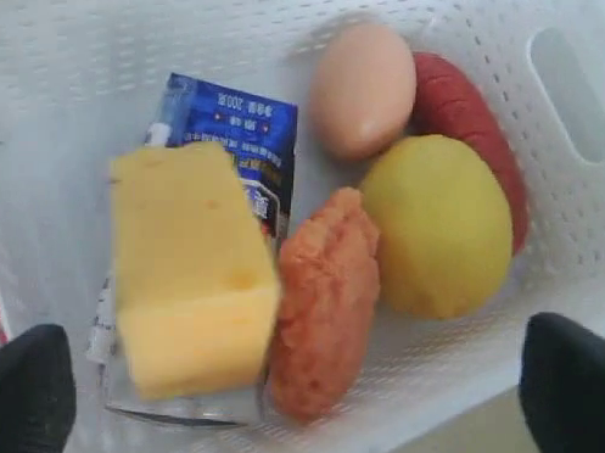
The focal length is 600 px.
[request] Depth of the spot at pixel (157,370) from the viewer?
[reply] 14.4 cm.
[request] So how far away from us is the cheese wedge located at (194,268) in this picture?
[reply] 13.2 cm.
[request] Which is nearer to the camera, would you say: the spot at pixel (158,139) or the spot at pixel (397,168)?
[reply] The spot at pixel (158,139).
